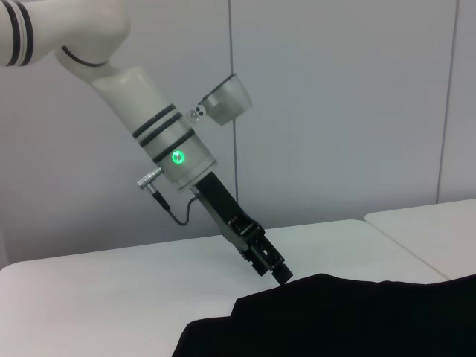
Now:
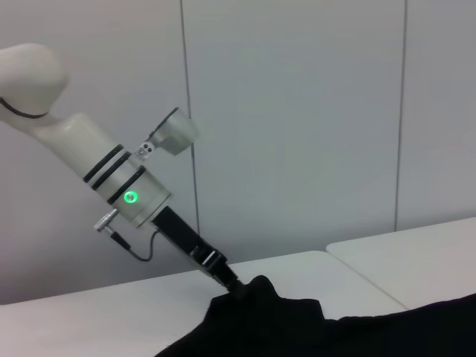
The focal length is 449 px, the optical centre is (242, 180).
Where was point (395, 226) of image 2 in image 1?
[437, 198]
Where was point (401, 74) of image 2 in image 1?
[452, 39]
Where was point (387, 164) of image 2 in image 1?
[431, 134]
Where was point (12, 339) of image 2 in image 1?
[57, 291]
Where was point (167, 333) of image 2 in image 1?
[205, 292]
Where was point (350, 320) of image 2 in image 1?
[388, 287]
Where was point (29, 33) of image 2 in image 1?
out of view
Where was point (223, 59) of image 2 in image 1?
[265, 21]
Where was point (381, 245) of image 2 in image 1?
[421, 216]
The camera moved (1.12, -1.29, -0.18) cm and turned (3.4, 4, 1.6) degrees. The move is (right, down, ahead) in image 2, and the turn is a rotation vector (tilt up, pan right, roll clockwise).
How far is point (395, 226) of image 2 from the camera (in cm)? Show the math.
Same point in image 1: (437, 198)
Lens distortion: small
With the camera's turn undone = (437, 198) rotated by (-3.4, -4, -1.6) degrees = (402, 219)
Parallax in x = 402 - 395 = 7 px, too small to triangulate
Estimated depth ≈ 91.0 cm
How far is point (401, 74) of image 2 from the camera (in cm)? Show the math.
Same point in image 1: (452, 39)
Lens distortion: small
With the camera's turn undone = (452, 39) rotated by (-3.4, -4, -1.6) degrees = (408, 66)
Parallax in y = 66 - 74 = -8 px, too small to triangulate
Estimated depth ≈ 82.8 cm
